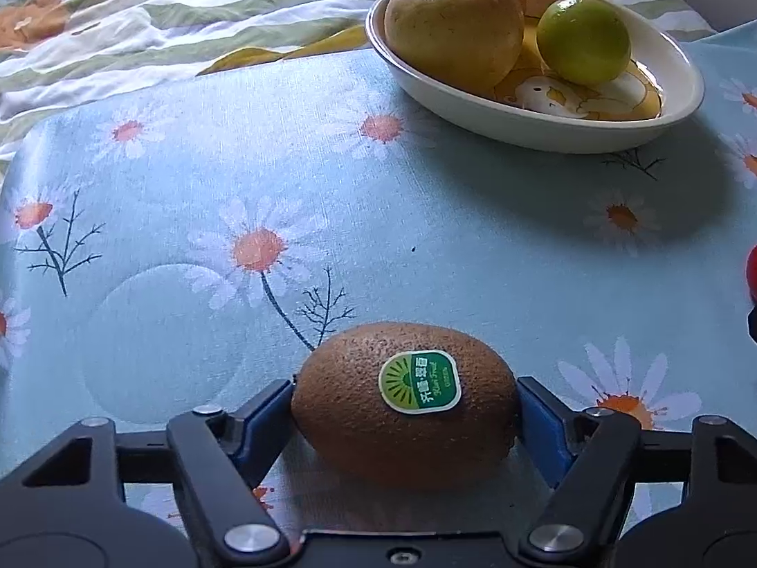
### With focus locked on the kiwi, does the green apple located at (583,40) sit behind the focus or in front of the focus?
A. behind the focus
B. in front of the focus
A

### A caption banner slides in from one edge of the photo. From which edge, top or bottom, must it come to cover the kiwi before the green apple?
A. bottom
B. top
A

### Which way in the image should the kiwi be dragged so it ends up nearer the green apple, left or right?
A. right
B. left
A

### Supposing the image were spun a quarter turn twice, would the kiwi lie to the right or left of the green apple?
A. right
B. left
A

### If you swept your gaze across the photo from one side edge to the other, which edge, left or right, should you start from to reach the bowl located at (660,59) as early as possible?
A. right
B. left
A

